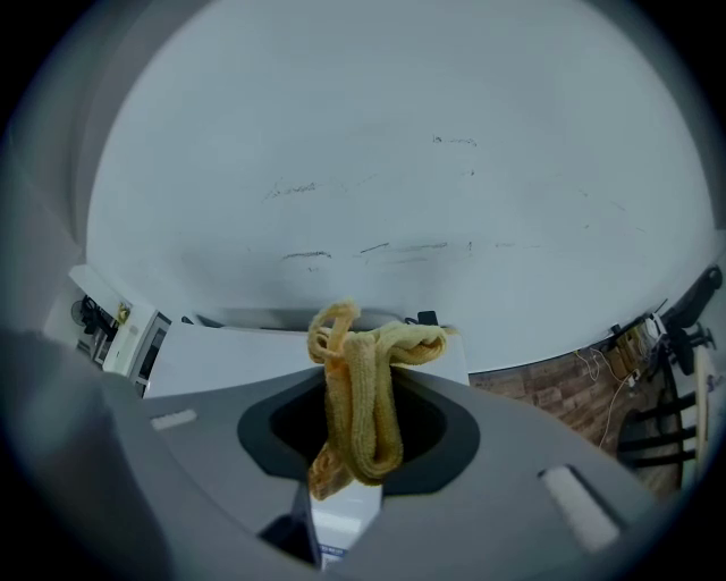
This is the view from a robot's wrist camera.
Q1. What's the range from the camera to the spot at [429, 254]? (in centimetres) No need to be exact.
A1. 24 cm

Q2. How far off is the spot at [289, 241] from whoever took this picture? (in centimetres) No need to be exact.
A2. 23 cm

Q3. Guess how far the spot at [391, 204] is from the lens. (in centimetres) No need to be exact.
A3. 18 cm

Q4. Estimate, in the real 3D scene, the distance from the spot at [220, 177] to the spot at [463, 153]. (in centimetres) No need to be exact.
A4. 28 cm

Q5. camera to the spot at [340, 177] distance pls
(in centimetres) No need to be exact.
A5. 16 cm

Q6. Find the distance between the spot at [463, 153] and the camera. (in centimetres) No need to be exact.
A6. 13 cm

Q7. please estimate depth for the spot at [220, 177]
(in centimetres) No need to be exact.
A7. 16 cm

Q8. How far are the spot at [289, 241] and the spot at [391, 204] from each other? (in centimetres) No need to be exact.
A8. 15 cm

